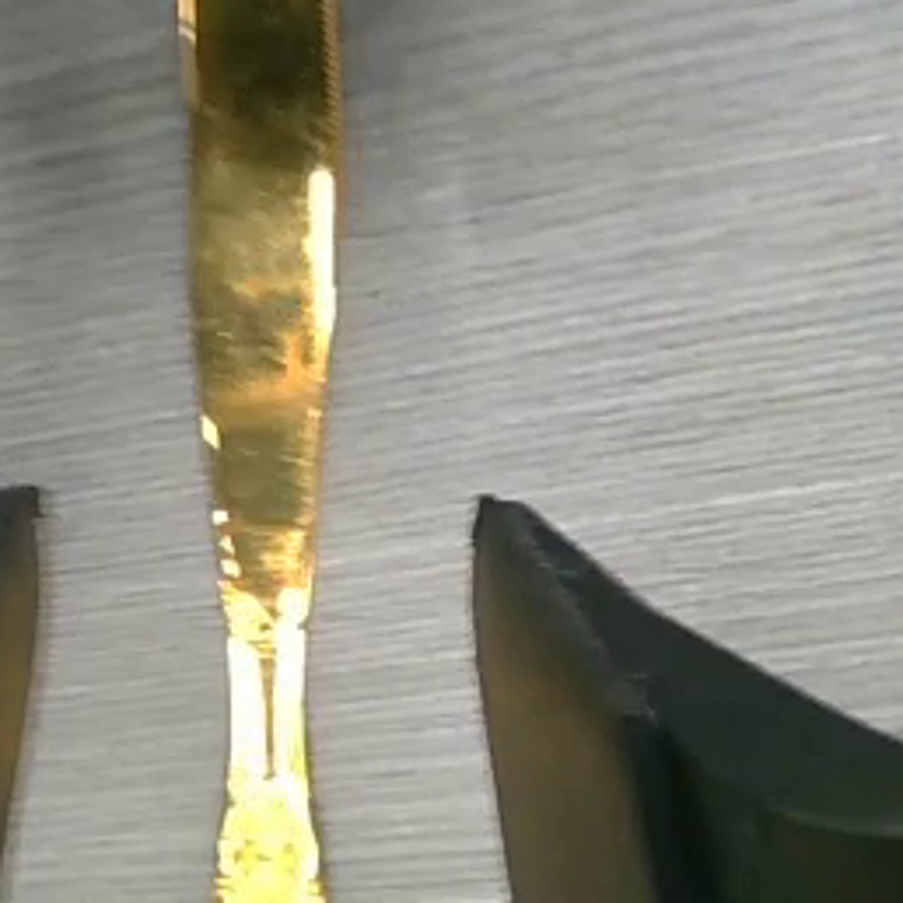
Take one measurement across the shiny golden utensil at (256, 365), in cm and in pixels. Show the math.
True size ≈ 1.8 cm
Opposite edges: (198, 367), (327, 363)
Size in pixels = √((327 - 198)² + (367 - 363)²) = 129 px
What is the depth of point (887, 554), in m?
0.201
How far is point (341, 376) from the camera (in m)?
0.192
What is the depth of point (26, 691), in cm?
13.8
